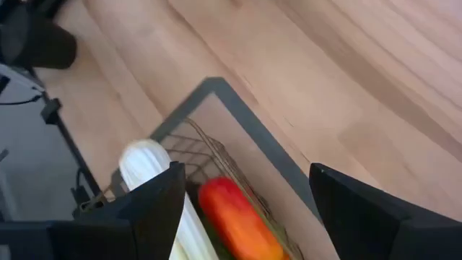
how far do the fingers have to go forward to get to the red pepper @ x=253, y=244
Round it.
0.09 m
Test item: indicate whether the red pepper is located left or right of the gripper.
right
In the gripper's own frame, what's the up/down move from the current aim to the red pepper? Round it.
down: 0.14 m
